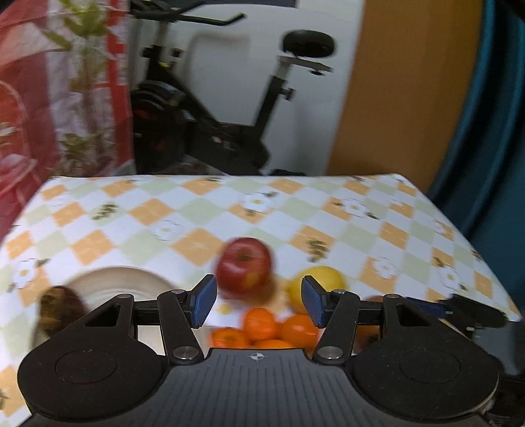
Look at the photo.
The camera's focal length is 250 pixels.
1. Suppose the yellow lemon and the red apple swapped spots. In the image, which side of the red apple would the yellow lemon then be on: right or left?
left
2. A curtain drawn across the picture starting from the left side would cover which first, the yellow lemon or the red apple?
the red apple
